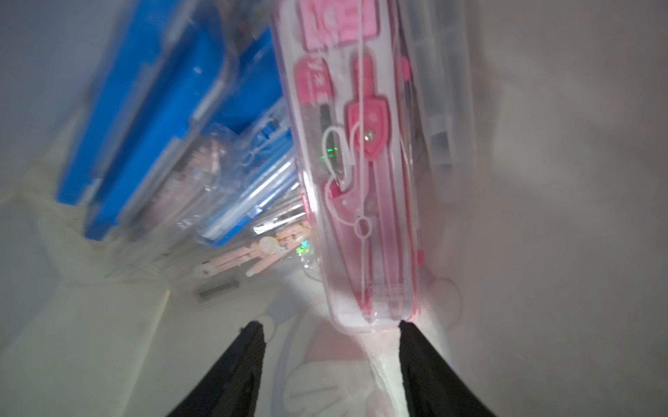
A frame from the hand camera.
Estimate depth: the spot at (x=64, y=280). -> The spot at (x=64, y=280) appears at a camera distance of 14.9 centimeters.
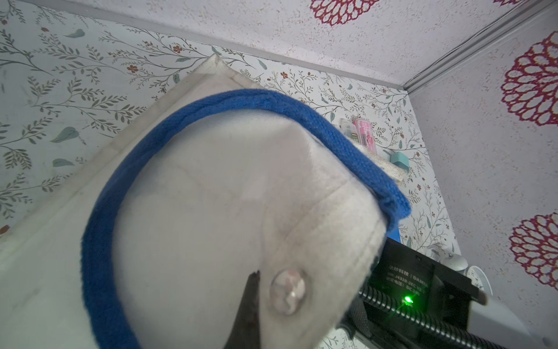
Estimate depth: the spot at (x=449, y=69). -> The spot at (x=449, y=69) appears at a camera distance of 61.1 centimeters.
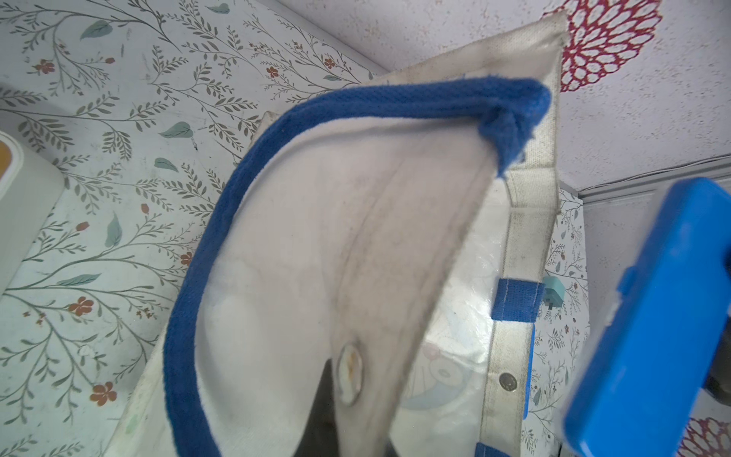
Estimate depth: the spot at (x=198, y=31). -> The spot at (x=198, y=31) appears at a camera distance of 30.4 centimeters.
